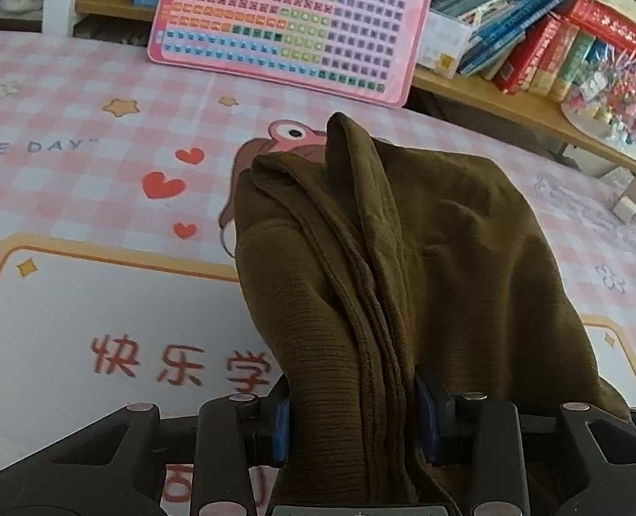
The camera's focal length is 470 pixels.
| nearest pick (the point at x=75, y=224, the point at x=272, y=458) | point at x=272, y=458 |
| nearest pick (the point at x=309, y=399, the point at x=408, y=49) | point at x=309, y=399 |
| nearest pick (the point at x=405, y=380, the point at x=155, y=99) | point at x=405, y=380 |
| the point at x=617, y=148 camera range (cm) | 64.4 |
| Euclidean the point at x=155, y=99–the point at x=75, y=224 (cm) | 18.9 |
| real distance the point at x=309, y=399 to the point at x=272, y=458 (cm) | 2.5 |
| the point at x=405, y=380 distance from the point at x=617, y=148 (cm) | 72.8 |
